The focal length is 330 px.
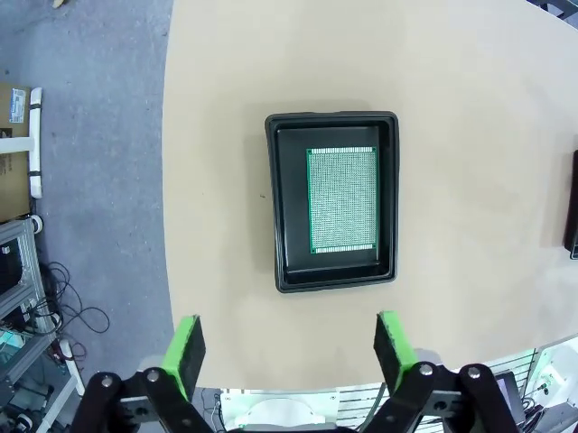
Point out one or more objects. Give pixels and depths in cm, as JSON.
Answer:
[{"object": "BCB", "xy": [341, 200], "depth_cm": 36.1}]

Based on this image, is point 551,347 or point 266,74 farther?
point 551,347

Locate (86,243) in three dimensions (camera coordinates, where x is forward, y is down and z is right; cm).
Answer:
(120.7, 9.5, -86.9)

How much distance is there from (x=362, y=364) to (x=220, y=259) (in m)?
0.248

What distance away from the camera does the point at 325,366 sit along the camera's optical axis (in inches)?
16.41

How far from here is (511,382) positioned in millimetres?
616

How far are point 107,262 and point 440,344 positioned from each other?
128.5cm

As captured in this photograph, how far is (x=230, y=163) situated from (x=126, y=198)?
1.012m

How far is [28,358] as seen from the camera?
3.227 feet

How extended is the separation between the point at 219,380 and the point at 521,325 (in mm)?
499

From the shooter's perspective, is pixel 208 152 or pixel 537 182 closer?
pixel 208 152

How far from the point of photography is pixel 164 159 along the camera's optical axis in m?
0.337

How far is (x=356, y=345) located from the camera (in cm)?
41.2

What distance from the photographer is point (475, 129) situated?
0.356 metres

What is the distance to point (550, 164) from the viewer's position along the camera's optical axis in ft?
1.234

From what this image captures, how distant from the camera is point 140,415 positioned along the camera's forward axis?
0.086 m

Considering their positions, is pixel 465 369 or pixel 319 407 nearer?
pixel 465 369

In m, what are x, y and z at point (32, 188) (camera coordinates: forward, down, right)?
(1.104, -0.144, -1.125)
